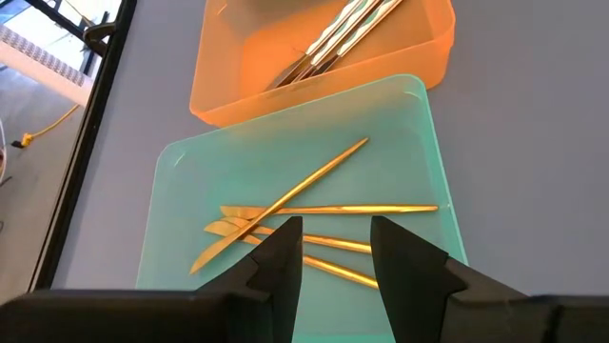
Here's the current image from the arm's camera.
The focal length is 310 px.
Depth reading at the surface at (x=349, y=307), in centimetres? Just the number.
23.9
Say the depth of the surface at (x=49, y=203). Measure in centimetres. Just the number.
202.3
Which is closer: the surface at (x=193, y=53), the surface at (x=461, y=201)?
surface at (x=461, y=201)
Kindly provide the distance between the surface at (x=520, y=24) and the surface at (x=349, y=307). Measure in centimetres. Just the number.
28.7
